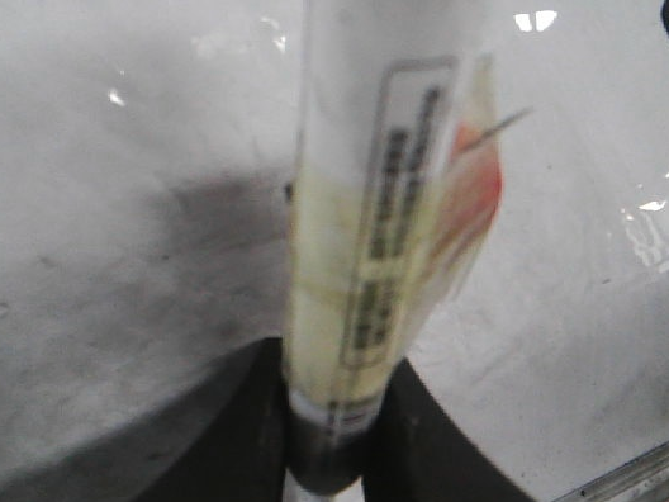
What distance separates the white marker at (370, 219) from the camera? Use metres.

0.080

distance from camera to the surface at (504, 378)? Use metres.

0.165

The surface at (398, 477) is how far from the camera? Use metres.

0.078

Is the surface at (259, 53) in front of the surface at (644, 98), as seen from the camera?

Yes

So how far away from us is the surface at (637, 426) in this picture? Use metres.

0.204

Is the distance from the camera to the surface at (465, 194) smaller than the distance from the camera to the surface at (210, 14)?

No

